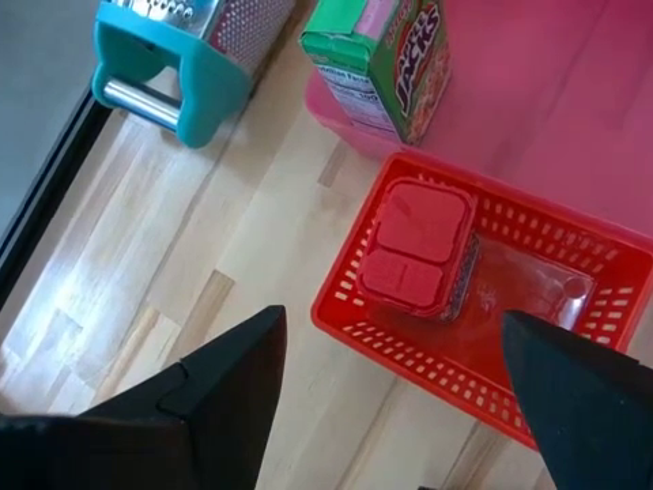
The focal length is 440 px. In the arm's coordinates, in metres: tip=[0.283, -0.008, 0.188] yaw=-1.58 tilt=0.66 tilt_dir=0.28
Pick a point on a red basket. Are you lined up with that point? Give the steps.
Red basket: pixel (446, 355)
Spot straight below the gripper: (435, 355)
Gap right in the image ≈ 0.008 m
Gap up in the image ≈ -0.001 m
Image right, in the arm's axes = (cos(yaw), sin(yaw)) = (cos(-1.58), sin(-1.58)) = (-0.009, -1.000)
Image up, in the arm's axes = (-sin(yaw), cos(yaw)) = (1.000, -0.009)
Move = gap right * image right + gap up * image up = 0.008 * (-0.009, -1.000) + (-0.001) * (1.000, -0.009) = (-0.001, -0.008) m
Goal = tip + move = (0.283, -0.008) + (-0.001, -0.008) = (0.282, -0.016) m
Length of the move = sqrt((-0.001)^2 + (-0.008)^2) = 0.008 m
Lined up (within 0.02 m)? 0.008 < 0.02, so yes
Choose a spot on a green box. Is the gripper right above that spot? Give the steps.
Green box: pixel (373, 41)
Spot straight below the gripper: (435, 355)
Gap right in the image ≈ -0.014 m
Gap up in the image ≈ 0.139 m
Image right, in the arm's axes = (cos(yaw), sin(yaw)) = (cos(-1.58), sin(-1.58)) = (-0.009, -1.000)
Image up, in the arm's axes = (-sin(yaw), cos(yaw)) = (1.000, -0.009)
Move = gap right * image right + gap up * image up = -0.014 * (-0.009, -1.000) + 0.139 * (1.000, -0.009) = (0.139, 0.013) m
Goal = tip + move = (0.283, -0.008) + (0.139, 0.013) = (0.422, 0.005) m
Length of the move = sqrt(0.139^2 + 0.013^2) = 0.140 m
Lined up (within 0.02 m)? 0.140 >= 0.02, so no
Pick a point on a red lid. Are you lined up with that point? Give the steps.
Red lid: pixel (422, 232)
Spot straight below the gripper: (435, 355)
Gap right in the image ≈ 0.001 m
Gap up in the image ≈ 0.056 m
Image right, in the arm's axes = (cos(yaw), sin(yaw)) = (cos(-1.58), sin(-1.58)) = (-0.009, -1.000)
Image up, in the arm's axes = (-sin(yaw), cos(yaw)) = (1.000, -0.009)
Move = gap right * image right + gap up * image up = 0.001 * (-0.009, -1.000) + 0.056 * (1.000, -0.009) = (0.056, -0.002) m
Goal = tip + move = (0.283, -0.008) + (0.056, -0.002) = (0.339, -0.010) m
Length of the move = sqrt(0.056^2 + (-0.002)^2) = 0.056 m
Lined up (within 0.02 m)? 0.056 >= 0.02, so no
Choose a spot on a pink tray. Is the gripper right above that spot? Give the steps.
Pink tray: pixel (612, 108)
Spot straight below the gripper: (435, 355)
Gap right in the image ≈ 0.124 m
Gap up in the image ≈ 0.154 m
Image right, in the arm's axes = (cos(yaw), sin(yaw)) = (cos(-1.58), sin(-1.58)) = (-0.009, -1.000)
Image up, in the arm's axes = (-sin(yaw), cos(yaw)) = (1.000, -0.009)
Move = gap right * image right + gap up * image up = 0.124 * (-0.009, -1.000) + 0.154 * (1.000, -0.009) = (0.153, -0.125) m
Goal = tip + move = (0.283, -0.008) + (0.153, -0.125) = (0.436, -0.133) m
Length of the move = sqrt(0.153^2 + (-0.125)^2) = 0.198 m
Lined up (within 0.02 m)? 0.198 >= 0.02, so no
